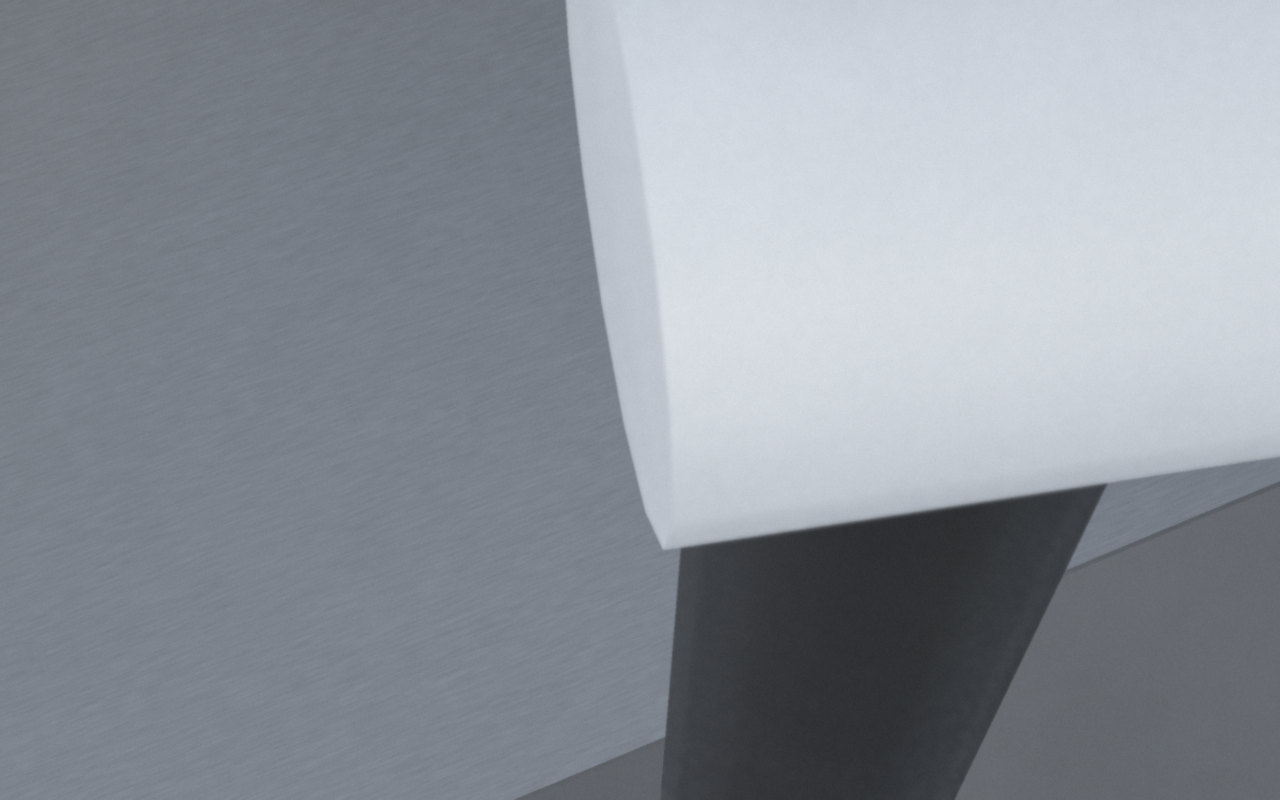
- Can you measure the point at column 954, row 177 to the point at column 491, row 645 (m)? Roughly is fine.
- around 1.4 m
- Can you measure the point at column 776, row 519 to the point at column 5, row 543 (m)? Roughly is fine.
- around 1.5 m
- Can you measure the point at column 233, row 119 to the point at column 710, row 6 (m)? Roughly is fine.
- around 1.7 m
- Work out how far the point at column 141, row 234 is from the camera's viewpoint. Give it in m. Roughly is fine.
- around 1.7 m
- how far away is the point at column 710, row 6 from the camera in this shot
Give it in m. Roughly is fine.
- around 0.2 m
